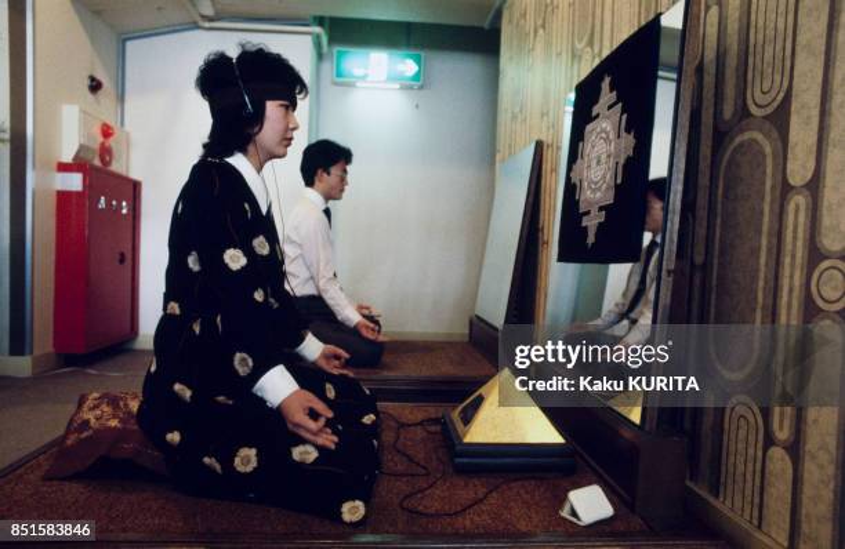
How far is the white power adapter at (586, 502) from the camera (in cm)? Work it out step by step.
Endpoints: (560, 515), (608, 499)
Physical size ≈ 11.5 cm
Size in pixels = √((608 - 560)² + (515 - 499)²) = 51 px
Focal length ≈ 540 px
Distance = focal length × physical size / size in pixels = 540 × 11.5 / 51 = 121.8 cm
